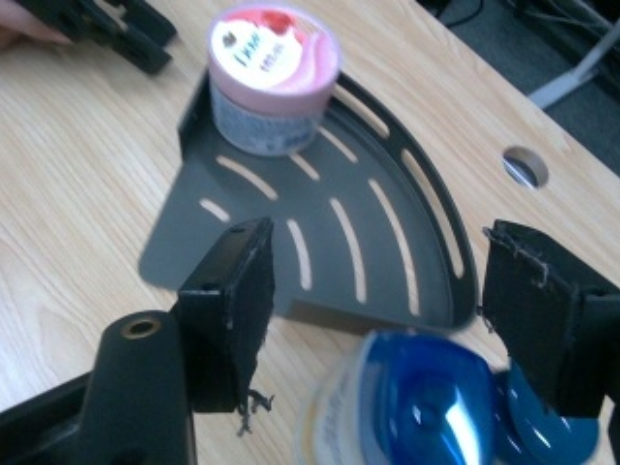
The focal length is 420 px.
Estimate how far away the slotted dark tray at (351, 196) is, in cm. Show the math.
Actual size ≈ 21.5 cm
Opposite edges: (184, 164), (464, 233)
Size in the image = √((464 − 184)² + (233 − 164)²) = 288 px
Depth = focal length × actual size ÷ size in the image = 420 × 21.5 ÷ 288 = 31.4 cm
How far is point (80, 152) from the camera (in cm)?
30.4
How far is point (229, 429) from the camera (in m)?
0.244
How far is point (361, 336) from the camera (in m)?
0.288
